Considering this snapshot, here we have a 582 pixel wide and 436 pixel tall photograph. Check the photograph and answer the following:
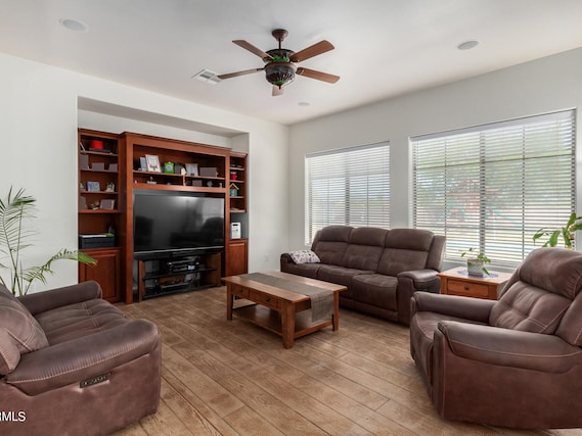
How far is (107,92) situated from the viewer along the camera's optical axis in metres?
4.08

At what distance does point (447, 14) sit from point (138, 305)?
4675 millimetres

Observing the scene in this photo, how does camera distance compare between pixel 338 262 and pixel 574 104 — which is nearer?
pixel 574 104

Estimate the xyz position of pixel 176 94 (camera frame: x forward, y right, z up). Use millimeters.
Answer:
(4578, -1667, 1796)

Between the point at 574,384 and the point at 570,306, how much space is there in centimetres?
40

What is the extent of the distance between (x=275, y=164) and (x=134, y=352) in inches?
193

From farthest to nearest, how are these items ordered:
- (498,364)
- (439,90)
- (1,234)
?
(439,90)
(1,234)
(498,364)

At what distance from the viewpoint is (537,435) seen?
184 centimetres

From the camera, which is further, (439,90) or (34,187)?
(439,90)

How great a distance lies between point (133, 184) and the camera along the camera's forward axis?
14.2 ft

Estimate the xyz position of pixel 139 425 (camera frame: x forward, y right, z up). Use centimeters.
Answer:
(186, -90, -123)

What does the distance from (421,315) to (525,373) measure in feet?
2.64

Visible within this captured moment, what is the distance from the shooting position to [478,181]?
4.12 m

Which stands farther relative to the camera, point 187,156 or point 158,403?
point 187,156

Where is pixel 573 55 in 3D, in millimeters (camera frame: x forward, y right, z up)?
(3390, 2912, 1681)

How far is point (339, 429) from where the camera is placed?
1861 millimetres

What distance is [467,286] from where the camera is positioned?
330 centimetres

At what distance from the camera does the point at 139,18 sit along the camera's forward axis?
274 centimetres

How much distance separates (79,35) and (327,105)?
3.38 m

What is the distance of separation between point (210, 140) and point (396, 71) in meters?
3.43

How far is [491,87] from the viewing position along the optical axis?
154 inches

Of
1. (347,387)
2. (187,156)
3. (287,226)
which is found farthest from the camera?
(287,226)

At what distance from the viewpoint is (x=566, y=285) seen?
1.88m
